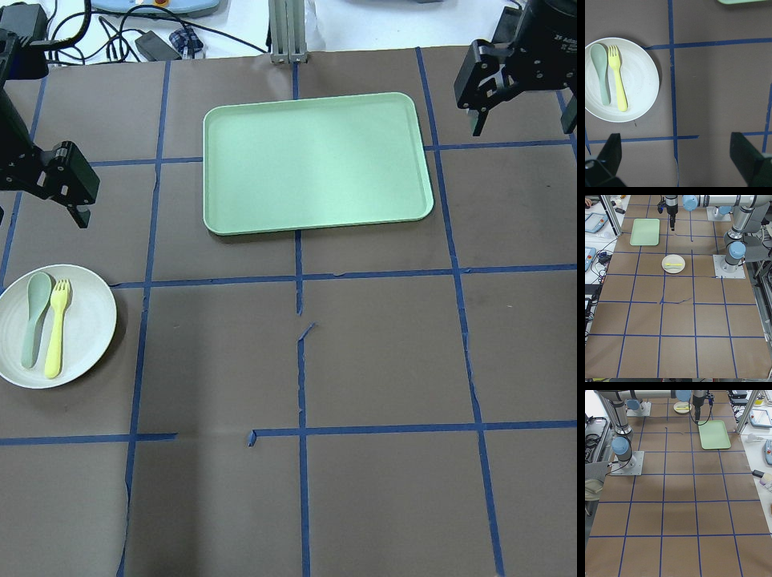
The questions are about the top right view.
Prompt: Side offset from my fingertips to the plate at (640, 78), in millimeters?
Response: Left: 70 mm.

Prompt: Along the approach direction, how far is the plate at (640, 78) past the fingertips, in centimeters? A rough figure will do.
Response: 28 cm.

